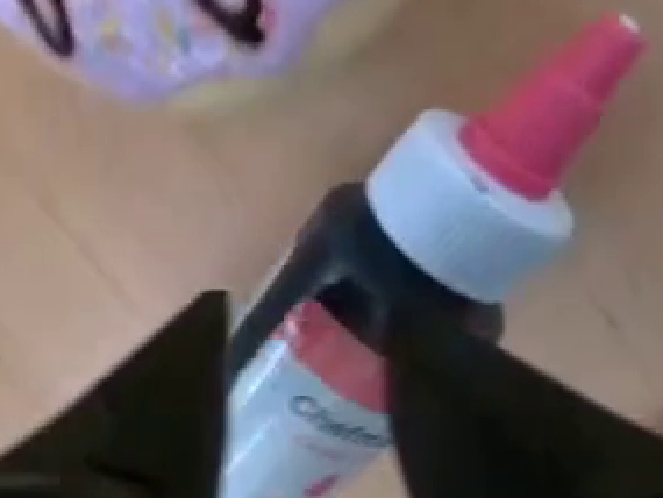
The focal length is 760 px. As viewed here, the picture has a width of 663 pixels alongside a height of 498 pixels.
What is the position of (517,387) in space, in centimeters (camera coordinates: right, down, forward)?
(1.8, 1.4, 7.9)

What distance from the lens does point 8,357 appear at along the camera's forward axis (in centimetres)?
18.7

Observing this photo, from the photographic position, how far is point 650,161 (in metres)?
0.123

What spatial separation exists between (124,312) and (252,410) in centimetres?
6.4

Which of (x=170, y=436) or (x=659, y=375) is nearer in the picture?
(x=170, y=436)

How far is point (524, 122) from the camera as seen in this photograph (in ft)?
0.323

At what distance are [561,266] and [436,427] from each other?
5.7 cm

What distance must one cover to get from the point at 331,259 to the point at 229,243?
0.051 m

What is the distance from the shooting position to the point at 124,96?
0.368 ft

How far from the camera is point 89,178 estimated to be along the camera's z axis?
15.4 centimetres

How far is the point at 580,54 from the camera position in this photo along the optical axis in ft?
0.323

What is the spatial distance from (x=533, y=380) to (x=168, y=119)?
90 millimetres

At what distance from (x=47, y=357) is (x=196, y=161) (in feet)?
0.238

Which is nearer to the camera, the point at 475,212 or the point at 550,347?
the point at 475,212

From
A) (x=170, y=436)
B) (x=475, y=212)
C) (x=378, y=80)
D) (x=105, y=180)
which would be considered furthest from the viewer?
(x=105, y=180)

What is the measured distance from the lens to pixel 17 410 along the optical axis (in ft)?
0.641

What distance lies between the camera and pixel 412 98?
12.8cm

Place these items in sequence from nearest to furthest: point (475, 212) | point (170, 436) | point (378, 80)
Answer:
1. point (170, 436)
2. point (475, 212)
3. point (378, 80)

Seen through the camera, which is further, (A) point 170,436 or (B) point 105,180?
(B) point 105,180

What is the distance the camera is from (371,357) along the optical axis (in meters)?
0.108

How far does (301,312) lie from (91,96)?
69 mm

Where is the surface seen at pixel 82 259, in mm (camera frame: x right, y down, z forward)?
(-56, 2, 165)

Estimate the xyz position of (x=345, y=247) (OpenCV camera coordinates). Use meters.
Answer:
(0.002, 0.000, 0.104)
